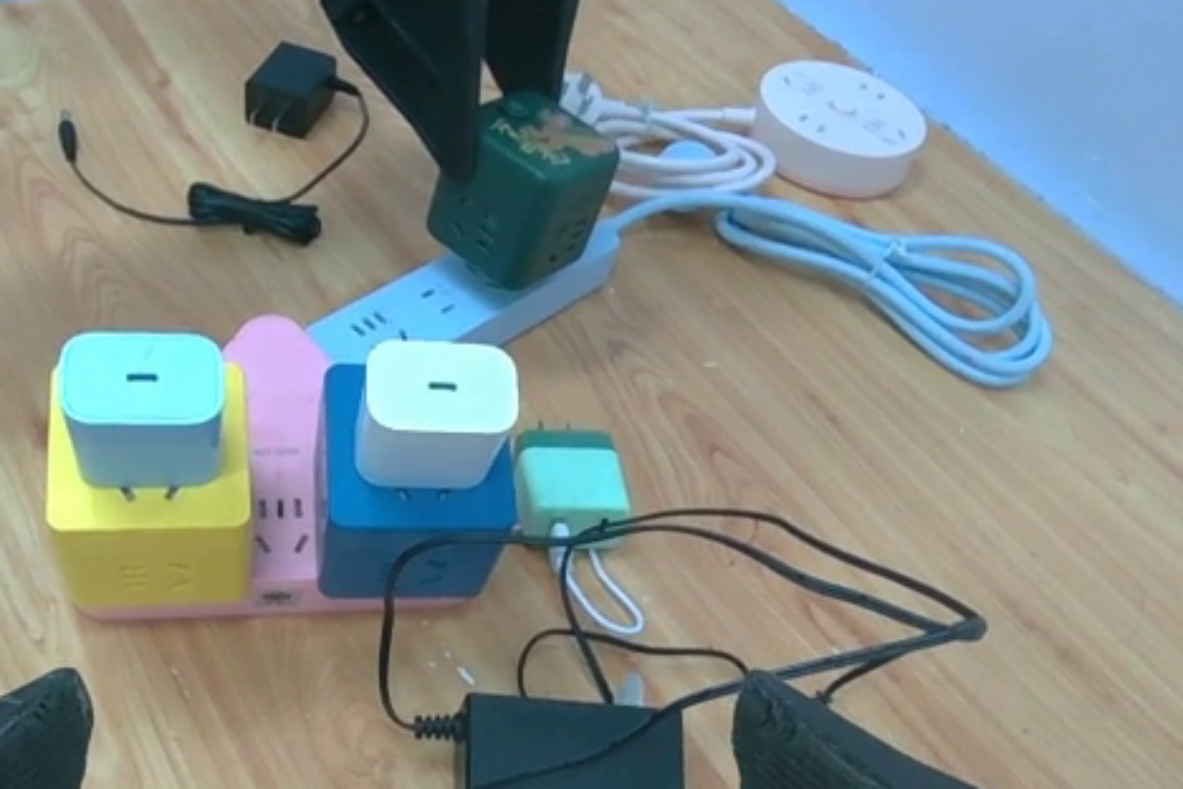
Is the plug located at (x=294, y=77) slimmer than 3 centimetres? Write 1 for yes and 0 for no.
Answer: 0
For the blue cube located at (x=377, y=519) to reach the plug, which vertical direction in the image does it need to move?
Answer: Up.
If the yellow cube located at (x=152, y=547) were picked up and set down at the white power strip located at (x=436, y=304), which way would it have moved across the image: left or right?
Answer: Right.
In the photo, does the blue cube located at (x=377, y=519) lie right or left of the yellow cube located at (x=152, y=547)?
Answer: Right.
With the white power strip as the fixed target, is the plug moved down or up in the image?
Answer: Down.
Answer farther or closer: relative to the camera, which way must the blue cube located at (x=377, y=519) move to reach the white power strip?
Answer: Farther.
